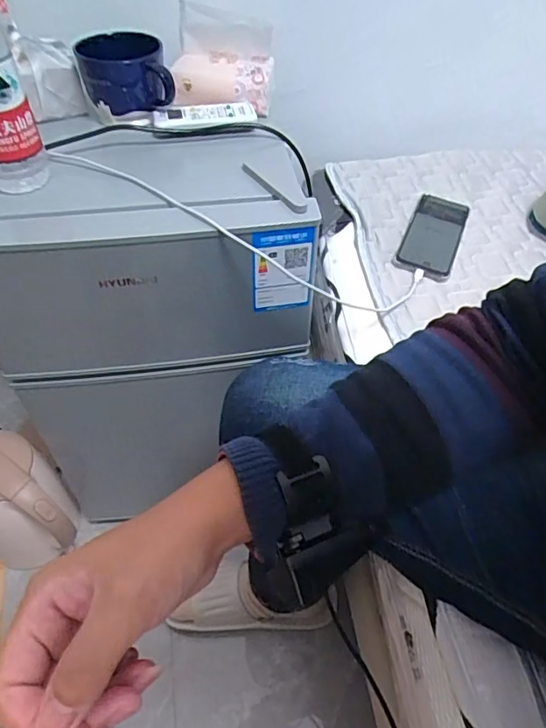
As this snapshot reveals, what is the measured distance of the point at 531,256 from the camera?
0.741 m

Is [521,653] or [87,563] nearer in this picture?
[87,563]

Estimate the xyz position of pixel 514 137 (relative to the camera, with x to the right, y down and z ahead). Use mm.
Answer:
(483, -453, 1047)

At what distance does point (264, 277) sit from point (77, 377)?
0.898ft

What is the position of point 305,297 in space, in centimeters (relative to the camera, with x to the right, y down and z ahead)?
(3.9, -7.9, 61.7)

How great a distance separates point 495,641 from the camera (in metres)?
0.441

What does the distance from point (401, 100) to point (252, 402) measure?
0.852 meters

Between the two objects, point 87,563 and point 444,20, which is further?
point 444,20

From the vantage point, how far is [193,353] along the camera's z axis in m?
0.655

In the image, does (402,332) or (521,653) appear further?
(402,332)

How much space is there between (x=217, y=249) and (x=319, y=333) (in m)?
0.225

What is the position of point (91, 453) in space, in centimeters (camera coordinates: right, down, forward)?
(-31.2, 15.4, 89.9)

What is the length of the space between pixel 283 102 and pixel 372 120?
0.265 meters

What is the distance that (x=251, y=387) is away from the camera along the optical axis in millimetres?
465

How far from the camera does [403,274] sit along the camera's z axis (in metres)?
0.713

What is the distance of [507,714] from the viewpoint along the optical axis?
405 mm

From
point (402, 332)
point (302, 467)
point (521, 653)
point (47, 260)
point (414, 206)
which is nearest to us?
point (302, 467)

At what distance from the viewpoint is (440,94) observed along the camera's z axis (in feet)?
3.438

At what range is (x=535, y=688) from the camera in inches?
16.60

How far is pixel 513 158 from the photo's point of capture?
90.6 cm

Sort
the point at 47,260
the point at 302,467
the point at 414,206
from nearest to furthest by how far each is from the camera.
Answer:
the point at 302,467
the point at 47,260
the point at 414,206

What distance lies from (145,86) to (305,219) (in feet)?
0.981

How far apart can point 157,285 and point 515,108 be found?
3.039 feet
